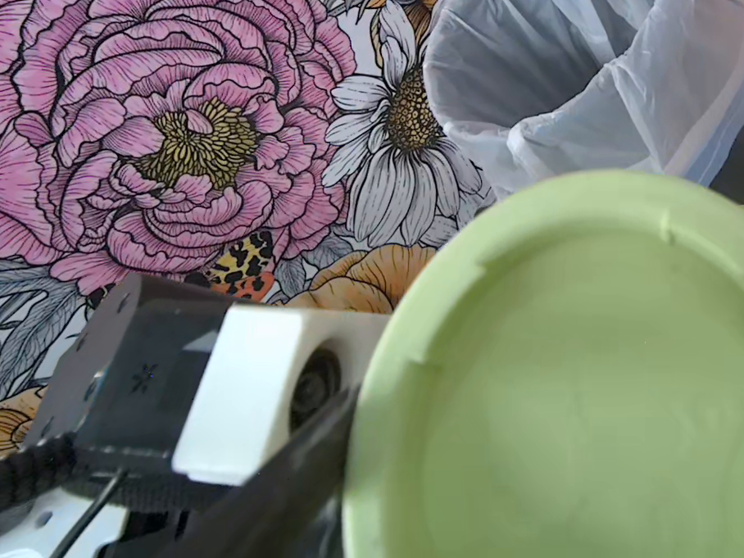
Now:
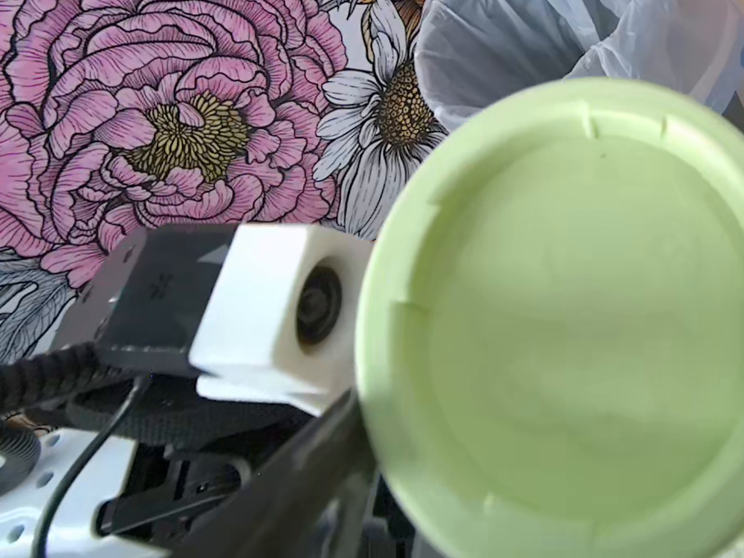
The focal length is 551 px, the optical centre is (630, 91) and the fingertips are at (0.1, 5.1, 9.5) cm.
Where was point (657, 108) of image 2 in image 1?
[690, 219]
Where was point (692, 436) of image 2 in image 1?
out of view
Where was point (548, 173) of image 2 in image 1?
[568, 273]
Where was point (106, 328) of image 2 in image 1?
[87, 421]
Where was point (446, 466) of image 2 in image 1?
out of view
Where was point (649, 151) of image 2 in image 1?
[679, 266]
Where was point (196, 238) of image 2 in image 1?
[183, 320]
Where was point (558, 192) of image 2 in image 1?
[579, 295]
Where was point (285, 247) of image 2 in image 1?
[278, 337]
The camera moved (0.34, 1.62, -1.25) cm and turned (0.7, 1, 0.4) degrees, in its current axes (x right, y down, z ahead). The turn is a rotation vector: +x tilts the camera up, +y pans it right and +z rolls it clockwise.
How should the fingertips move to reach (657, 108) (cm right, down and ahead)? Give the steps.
Match in image 1: (690, 219)
Lens distortion: small
With the camera's turn undone = (690, 219) rotated by (-0.7, -1, -0.4) degrees = (681, 225)
Parallax in y = 225 - 108 = 117 px
Pixels from centre = 225 - 91 = 134 px
Depth = (focal length × move down - pixels from centre × move ahead) / parallax = (551 × 1.62 - 134 × (-1.25)) / 117 = (892.62 - (-167.5)) / 117 = 1060.12 / 117 = 9.1 cm
Right of the camera = (x - centre x) × depth / focal length = (657 - 630) × 9.1 / 551 = 0.4 cm
Down from the camera = (y - centre y) × depth / focal length = (108 - 91) × 9.1 / 551 = 0.3 cm
Offset = (right, down, depth) - fingertips = (0.4, 0.3, 9.1) - (0.1, 5.1, 9.5) = (0.3, -4.8, -0.4) cm
If I closed now, would that point be between the fingertips? no
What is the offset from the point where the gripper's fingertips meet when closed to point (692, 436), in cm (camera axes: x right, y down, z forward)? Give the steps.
Match in image 1: out of view, so can't triangulate
Estimated depth ≈ 8.8 cm
Right of the camera ≈ 1.0 cm
Down from the camera ≈ 5.1 cm
Offset = (right, down, depth) - fingertips = (1.0, 5.1, 8.8) - (0.1, 5.1, 9.5) = (0.9, 0.0, -0.7) cm
If I closed now, would that point be between the fingertips? yes
